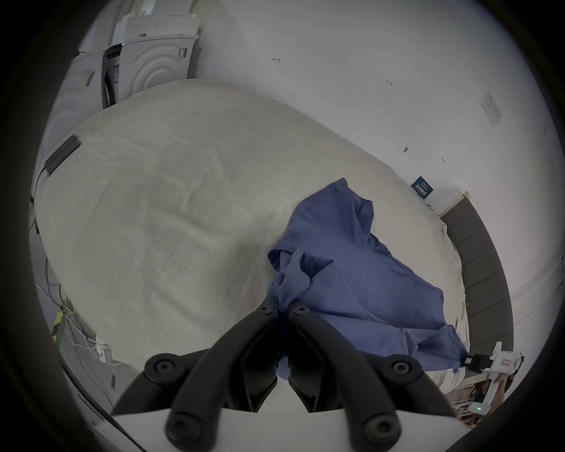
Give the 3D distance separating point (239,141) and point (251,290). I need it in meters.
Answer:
Around 0.385 meters, point to point.
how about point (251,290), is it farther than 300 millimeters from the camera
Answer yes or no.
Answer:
no
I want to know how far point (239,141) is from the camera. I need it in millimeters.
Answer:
It's 414 millimeters away.
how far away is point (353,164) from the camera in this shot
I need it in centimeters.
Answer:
That's 63.0 centimeters.
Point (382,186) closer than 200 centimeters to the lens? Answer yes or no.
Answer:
yes
